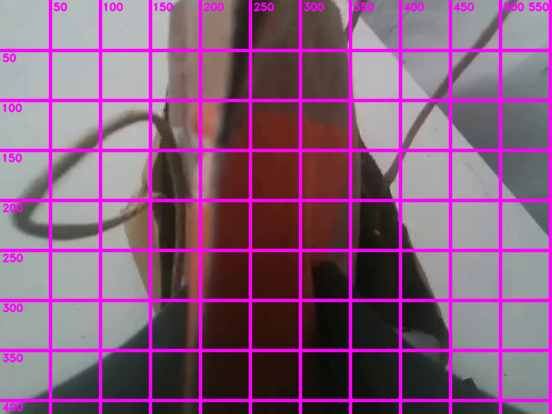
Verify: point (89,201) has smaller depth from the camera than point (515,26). Yep.
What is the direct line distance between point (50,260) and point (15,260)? 0.028 m.
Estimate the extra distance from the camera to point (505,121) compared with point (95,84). 0.152 m.
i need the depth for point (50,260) 0.387 m.
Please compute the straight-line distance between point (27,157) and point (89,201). 0.073 m.
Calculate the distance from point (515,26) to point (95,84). 0.512 m.
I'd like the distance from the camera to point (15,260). 0.380 m.
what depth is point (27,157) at 0.418 m.
